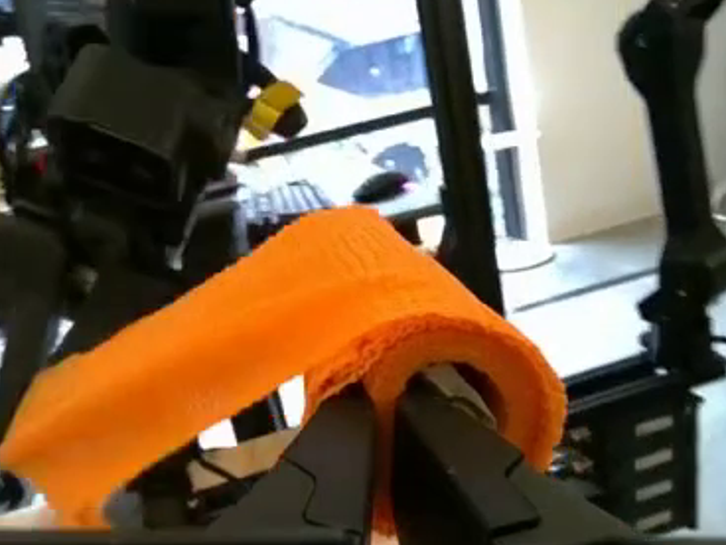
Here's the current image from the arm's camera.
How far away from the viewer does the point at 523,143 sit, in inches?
143.7in from the camera.
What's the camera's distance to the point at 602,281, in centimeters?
That's 319.1cm.
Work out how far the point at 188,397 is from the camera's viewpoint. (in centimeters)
The camera is 12.3cm from the point at 188,397.
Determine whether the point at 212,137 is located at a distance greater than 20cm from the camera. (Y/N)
Y
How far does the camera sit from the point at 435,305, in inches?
Looks like 4.0in.
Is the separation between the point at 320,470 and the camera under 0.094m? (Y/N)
Y
